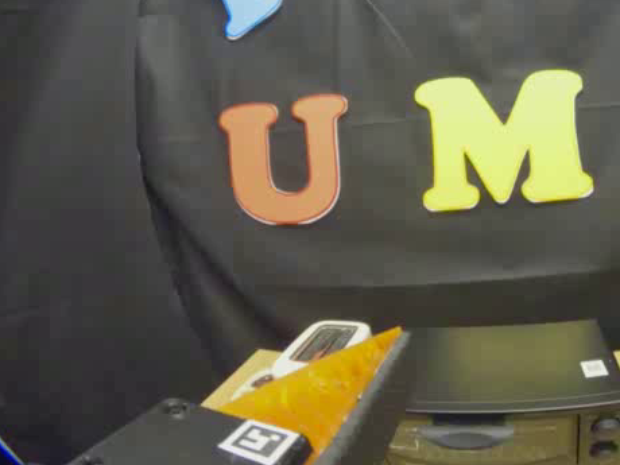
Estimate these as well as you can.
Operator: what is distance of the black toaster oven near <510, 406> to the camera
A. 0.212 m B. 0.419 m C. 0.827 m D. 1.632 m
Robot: B. 0.419 m
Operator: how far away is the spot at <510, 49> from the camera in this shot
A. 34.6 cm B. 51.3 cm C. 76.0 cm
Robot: C. 76.0 cm
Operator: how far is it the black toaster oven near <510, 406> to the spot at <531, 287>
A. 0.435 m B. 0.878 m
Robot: A. 0.435 m
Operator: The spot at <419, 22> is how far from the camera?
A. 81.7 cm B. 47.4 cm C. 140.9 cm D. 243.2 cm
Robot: A. 81.7 cm
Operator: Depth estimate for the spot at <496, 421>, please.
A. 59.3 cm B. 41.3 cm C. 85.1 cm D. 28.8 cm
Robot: B. 41.3 cm
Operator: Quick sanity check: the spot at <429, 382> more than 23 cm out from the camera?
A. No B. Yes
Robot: B. Yes
